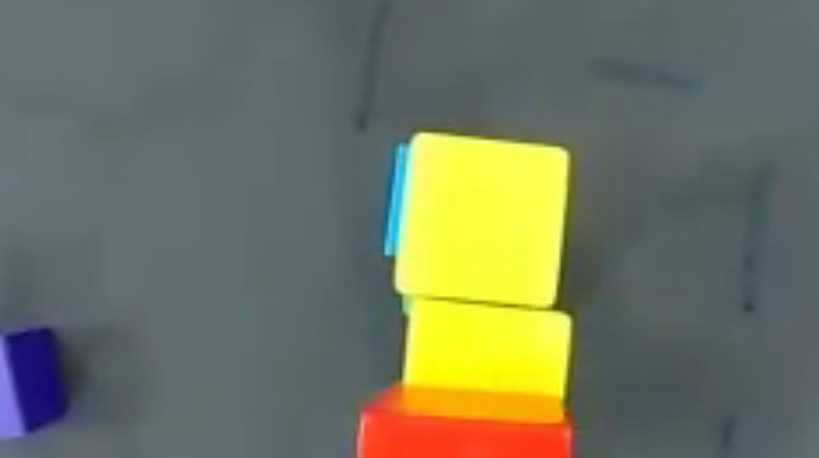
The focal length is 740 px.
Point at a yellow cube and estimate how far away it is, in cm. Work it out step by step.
Pixel: (481, 222)
Endpoints: (404, 214), (561, 231)
Size in pixels = sqrt((561 - 404)^2 + (231 - 214)^2) = 158 px
Real size ≈ 2.9 cm
Distance from the camera = focal length * real size / size in pixels = 740 * 2.9 / 158 = 13.6 cm
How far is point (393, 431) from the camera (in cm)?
10.0
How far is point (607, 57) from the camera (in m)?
0.232
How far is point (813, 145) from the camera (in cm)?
23.7
